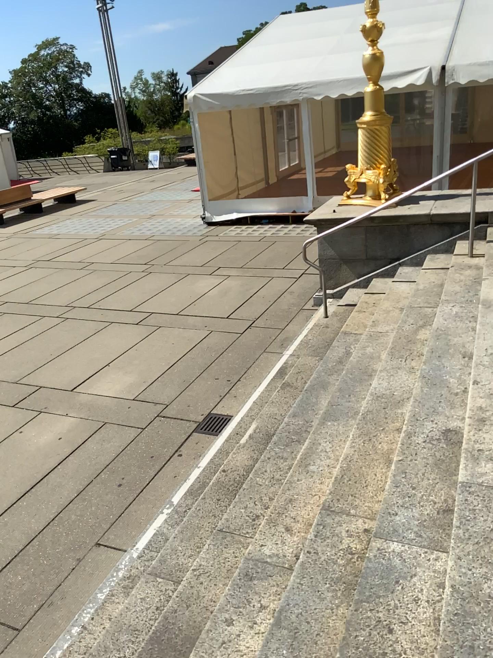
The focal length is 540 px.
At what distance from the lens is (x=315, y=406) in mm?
3850

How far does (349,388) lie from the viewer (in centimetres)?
384

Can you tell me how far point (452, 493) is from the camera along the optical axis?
7.50 feet

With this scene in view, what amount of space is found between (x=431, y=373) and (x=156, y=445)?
2.26m

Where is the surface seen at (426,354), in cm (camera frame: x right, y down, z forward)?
(124, 23, 373)

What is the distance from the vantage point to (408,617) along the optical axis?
1.82m

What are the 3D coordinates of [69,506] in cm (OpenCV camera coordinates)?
(-124, 130, 383)

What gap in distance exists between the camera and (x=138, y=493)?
12.6 feet

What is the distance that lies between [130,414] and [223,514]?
215cm

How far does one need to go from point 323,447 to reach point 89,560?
5.17 ft

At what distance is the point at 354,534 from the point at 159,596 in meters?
1.01

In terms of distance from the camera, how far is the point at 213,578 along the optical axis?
2555 mm

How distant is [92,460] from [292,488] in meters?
2.02

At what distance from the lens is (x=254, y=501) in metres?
3.05

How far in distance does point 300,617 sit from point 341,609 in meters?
0.16

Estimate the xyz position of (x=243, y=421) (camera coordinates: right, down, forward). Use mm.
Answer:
(-11, 781, 4270)

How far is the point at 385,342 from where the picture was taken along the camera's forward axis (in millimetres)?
4324

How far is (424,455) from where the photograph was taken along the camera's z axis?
259 cm
